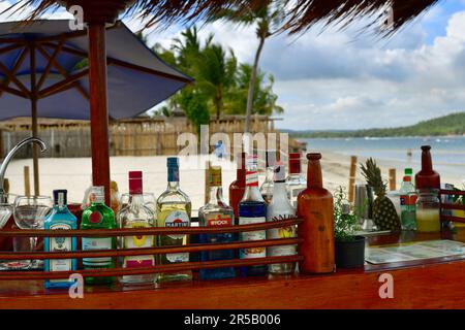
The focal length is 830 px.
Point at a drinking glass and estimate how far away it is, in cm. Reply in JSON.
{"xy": [30, 221], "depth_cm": 233.9}
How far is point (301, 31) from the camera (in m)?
2.699
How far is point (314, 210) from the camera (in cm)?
202.0
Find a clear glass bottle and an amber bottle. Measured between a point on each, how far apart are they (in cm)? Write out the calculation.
Clear glass bottle: at (174, 218), depth ≈ 203.7 cm
Amber bottle: at (316, 222), depth ≈ 202.0 cm
Difference across the image ≈ 34.9 cm
Depth difference = 203.7 - 202.0 = 1.7 cm
Straight-line distance = √(difference across the image² + depth difference²) = √(34.9² + 1.7²) = 34.9 cm
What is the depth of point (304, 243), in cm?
203.3
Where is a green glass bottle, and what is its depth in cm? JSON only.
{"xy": [98, 222], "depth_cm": 200.5}
